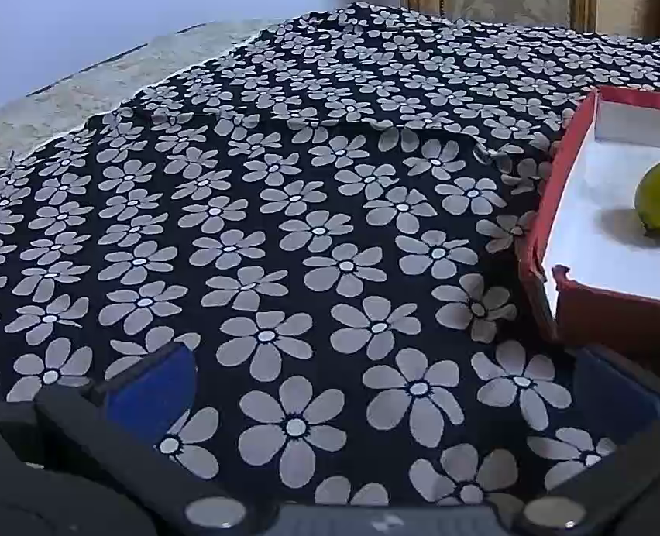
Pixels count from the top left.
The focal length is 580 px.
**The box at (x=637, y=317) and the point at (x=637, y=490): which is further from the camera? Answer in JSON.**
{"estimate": "box at (x=637, y=317)"}

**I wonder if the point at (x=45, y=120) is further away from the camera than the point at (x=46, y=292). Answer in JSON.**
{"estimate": true}

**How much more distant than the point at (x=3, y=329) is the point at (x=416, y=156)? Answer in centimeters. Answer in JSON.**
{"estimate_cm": 12.3}

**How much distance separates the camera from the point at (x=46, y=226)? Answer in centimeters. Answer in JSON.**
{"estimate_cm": 29.6}

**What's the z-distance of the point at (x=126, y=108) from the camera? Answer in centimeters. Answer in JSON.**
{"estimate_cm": 42.7}

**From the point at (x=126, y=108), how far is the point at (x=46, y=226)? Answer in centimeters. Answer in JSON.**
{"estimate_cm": 16.7}

